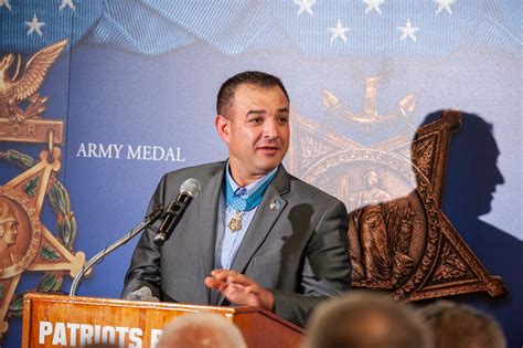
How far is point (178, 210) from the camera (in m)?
6.11
